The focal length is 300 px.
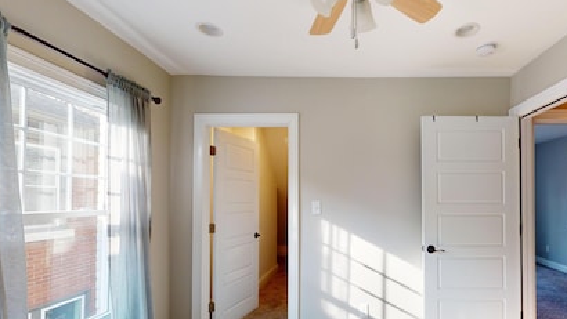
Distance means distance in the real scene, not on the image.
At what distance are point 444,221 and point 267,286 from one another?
306 cm

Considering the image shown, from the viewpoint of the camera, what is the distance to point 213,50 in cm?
256

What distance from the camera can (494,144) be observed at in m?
2.21

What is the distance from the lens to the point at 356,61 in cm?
247

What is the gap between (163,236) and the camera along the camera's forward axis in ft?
9.32

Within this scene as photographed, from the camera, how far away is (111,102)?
7.43ft

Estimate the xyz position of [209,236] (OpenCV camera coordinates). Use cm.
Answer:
(-64, 74, 295)

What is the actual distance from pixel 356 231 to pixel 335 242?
0.21 metres

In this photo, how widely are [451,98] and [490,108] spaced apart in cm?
35

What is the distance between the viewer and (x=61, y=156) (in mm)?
2097

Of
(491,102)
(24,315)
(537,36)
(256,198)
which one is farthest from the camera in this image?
(256,198)

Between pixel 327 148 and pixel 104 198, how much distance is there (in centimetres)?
167

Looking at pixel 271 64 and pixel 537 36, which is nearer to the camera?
pixel 537 36

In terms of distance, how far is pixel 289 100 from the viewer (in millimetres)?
2841

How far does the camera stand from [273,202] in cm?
529

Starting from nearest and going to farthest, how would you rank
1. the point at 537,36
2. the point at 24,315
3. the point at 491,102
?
the point at 24,315, the point at 537,36, the point at 491,102

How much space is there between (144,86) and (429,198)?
242 centimetres

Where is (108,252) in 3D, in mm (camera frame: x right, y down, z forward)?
(-1109, 636, 2224)

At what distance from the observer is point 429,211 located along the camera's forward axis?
7.38ft

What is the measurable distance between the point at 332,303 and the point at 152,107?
2245 mm

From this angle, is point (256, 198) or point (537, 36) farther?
point (256, 198)

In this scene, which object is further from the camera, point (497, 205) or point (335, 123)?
point (335, 123)

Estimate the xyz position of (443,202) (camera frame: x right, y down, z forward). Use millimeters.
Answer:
(1317, 350, 2240)
